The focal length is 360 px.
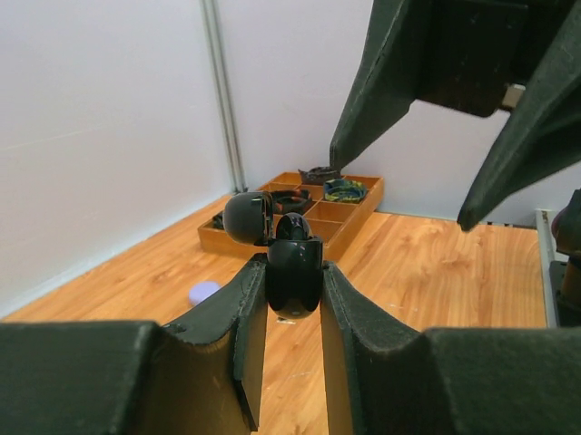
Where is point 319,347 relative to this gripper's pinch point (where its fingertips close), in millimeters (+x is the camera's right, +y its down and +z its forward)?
(28, 133, 273)

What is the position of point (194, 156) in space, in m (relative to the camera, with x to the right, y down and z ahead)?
(-0.255, -0.162, 0.889)

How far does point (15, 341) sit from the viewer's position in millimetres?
33

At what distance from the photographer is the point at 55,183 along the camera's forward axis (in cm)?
61.2

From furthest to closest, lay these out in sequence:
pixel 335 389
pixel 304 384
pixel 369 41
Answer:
pixel 304 384, pixel 369 41, pixel 335 389

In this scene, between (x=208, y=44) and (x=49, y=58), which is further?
(x=208, y=44)

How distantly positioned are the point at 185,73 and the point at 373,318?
2.874 ft

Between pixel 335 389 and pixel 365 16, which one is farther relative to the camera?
pixel 365 16

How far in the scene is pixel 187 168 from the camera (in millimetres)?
873

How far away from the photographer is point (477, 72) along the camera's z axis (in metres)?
0.161

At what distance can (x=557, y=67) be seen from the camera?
0.355 ft

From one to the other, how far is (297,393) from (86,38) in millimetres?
678

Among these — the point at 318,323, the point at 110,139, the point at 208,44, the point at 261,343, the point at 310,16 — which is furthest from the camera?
the point at 208,44

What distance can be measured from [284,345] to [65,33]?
62.3 cm

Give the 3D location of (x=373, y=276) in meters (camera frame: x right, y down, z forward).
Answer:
(0.119, 0.086, 0.544)

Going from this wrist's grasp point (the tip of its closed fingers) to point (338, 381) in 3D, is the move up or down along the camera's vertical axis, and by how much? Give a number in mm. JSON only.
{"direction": "down", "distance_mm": 18}

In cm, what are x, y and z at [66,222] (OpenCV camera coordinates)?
(-41.7, 0.3, 63.7)

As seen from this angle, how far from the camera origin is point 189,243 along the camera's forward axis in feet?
2.334

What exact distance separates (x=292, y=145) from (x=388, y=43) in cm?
78.0

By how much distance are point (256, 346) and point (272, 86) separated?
0.851m

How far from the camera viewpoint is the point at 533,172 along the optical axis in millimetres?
133

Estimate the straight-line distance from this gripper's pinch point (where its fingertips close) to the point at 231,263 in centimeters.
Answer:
49.3

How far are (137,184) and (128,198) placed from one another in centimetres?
3.6

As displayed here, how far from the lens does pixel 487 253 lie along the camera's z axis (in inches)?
22.52

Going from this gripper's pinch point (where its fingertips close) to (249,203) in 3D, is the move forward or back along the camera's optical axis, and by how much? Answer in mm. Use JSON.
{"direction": "back", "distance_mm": 23}

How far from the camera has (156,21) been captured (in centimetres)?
74.1
